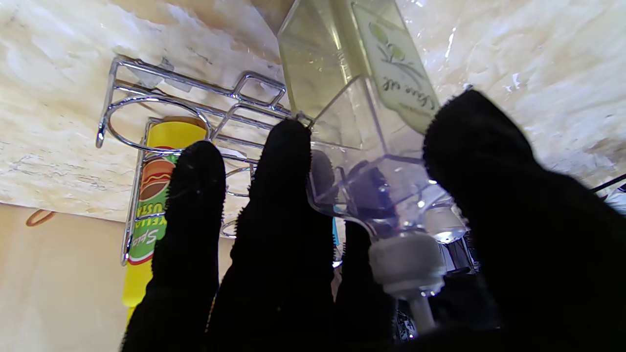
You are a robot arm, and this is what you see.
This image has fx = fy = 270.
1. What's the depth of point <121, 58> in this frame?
I'd say 0.142 meters.
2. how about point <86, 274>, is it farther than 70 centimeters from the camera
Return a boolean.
False
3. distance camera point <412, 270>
It's 0.077 meters away.
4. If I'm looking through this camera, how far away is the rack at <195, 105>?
0.177 meters from the camera.
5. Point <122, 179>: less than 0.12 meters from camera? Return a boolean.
False
